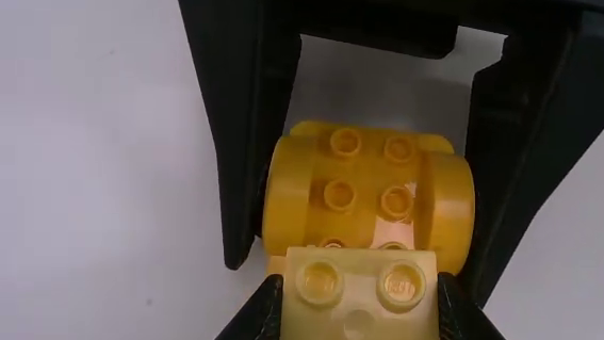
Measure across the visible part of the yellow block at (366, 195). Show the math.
True size ≈ 5.1 cm
Edges: (267, 186), (473, 206)
Apparent size = √((473 − 267)² + (206 − 186)²) = 207 px
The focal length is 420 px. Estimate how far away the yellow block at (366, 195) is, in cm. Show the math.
Depth = focal length × true size ÷ apparent size = 420 × 5.1 ÷ 207 = 10.3 cm
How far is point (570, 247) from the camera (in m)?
0.142
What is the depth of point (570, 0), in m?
0.083
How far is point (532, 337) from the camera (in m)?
0.130
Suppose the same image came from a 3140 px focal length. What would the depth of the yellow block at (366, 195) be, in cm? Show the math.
Depth = focal length × true size ÷ apparent size = 3140 × 5.1 ÷ 207 = 77.4 cm
